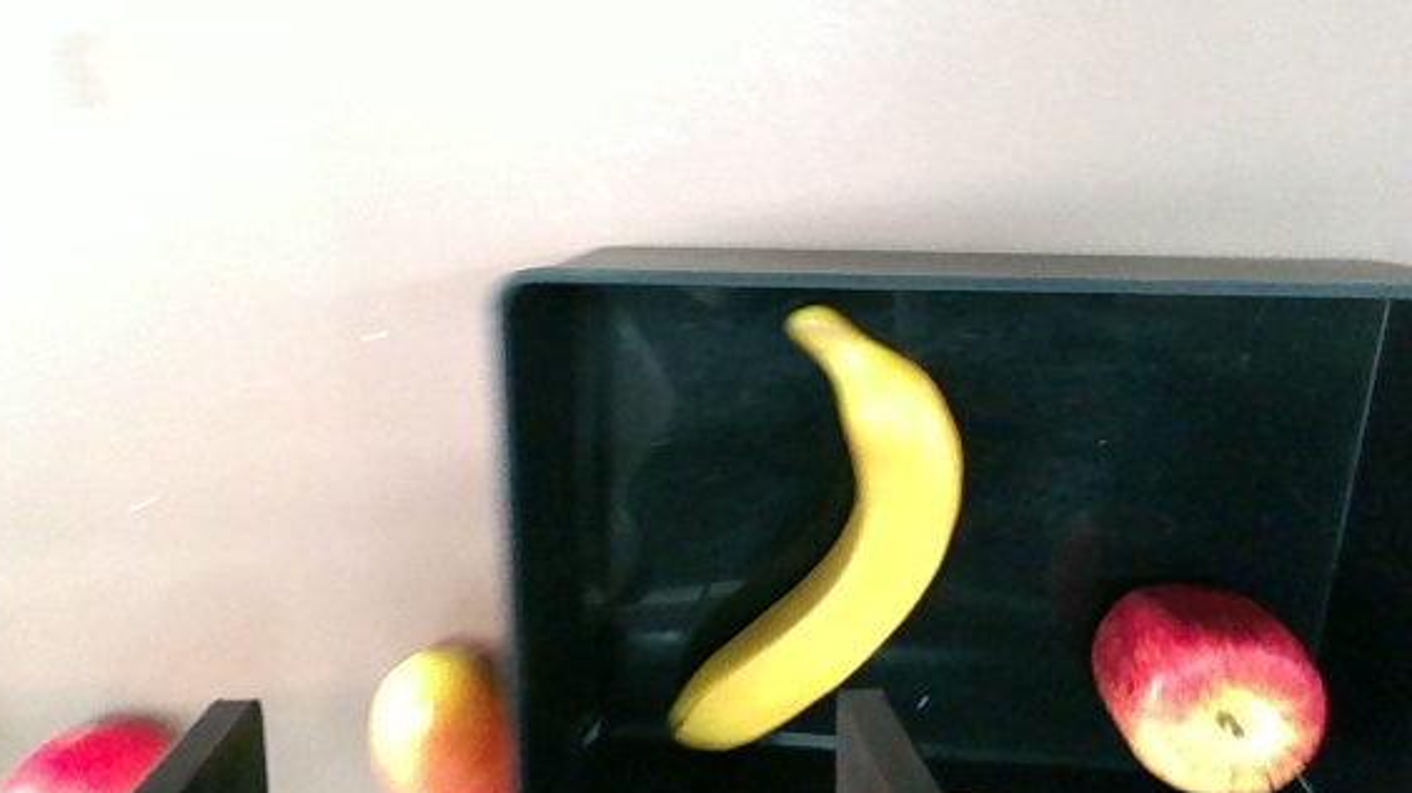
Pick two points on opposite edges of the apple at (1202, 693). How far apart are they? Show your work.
Actual size ≈ 7.0 cm
Edge pixels: (1137, 759), (1277, 619)
Apparent size = √((1277 − 1137)² + (759 − 619)²) = 198 px
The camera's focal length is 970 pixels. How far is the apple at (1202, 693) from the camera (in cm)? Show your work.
Distance = focal length × actual size ÷ apparent size = 970 × 7.0 ÷ 198 = 34.3 cm
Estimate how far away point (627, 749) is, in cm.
43.1
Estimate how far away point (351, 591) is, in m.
0.441
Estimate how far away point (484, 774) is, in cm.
40.2
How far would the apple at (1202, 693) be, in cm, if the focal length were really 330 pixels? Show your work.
Distance = focal length × actual size ÷ apparent size = 330 × 7.0 ÷ 198 = 11.7 cm
